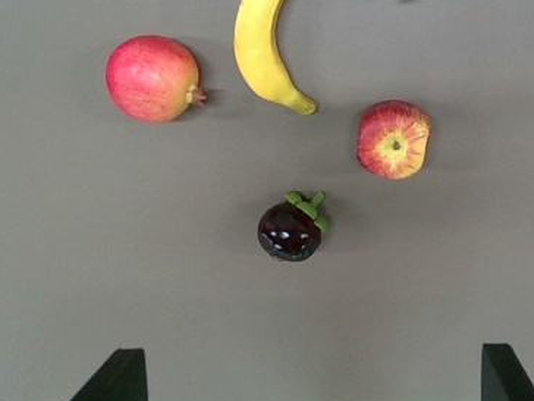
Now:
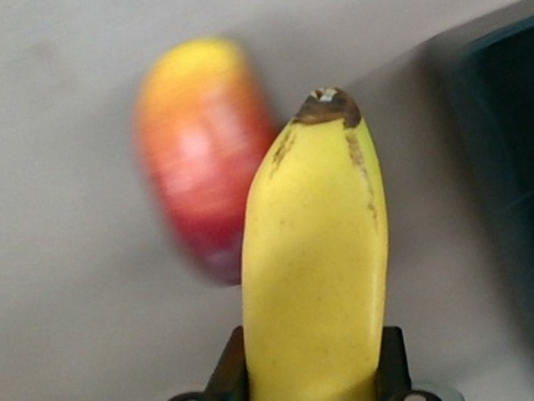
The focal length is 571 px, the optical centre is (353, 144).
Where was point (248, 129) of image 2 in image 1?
out of view
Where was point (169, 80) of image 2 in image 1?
out of view
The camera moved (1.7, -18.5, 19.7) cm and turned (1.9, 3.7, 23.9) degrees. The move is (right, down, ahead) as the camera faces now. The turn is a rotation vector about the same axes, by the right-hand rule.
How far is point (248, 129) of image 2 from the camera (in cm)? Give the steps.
Match in image 1: out of view, so can't triangulate
Depth ~ 26.4 cm
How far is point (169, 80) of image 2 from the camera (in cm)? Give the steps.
Match in image 1: out of view, so can't triangulate
Depth ~ 25.7 cm
